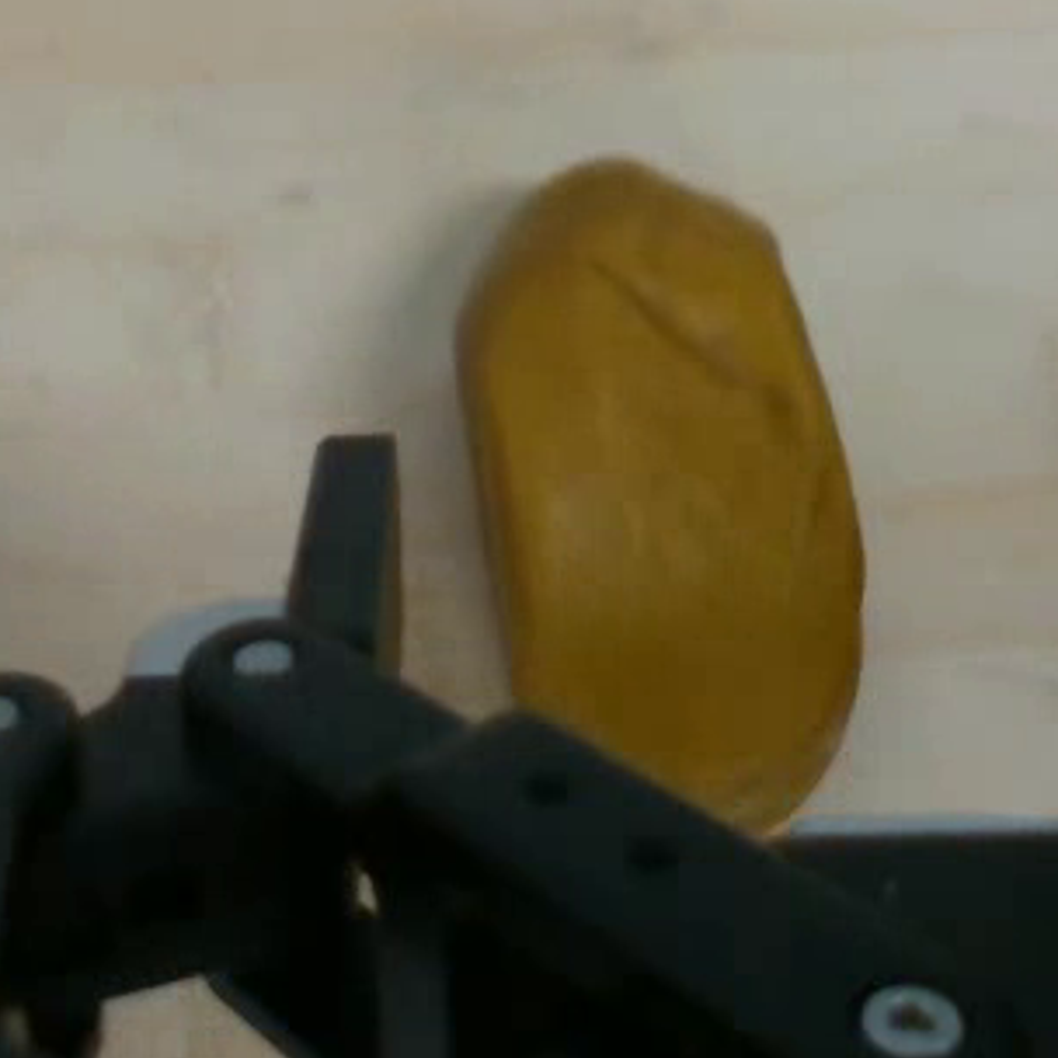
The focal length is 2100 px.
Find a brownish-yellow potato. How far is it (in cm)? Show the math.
Location: (669, 520)
Endpoints: (489, 529), (845, 464)
Size in the image = sqrt((845 - 489)**2 + (529 - 464)**2) = 362 px
Physical size ~ 4.7 cm
Distance = focal length * physical size / size in the image = 2100 * 4.7 / 362 = 27.3 cm
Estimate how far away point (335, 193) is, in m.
0.32
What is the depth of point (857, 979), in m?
0.10
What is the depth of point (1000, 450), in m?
0.32
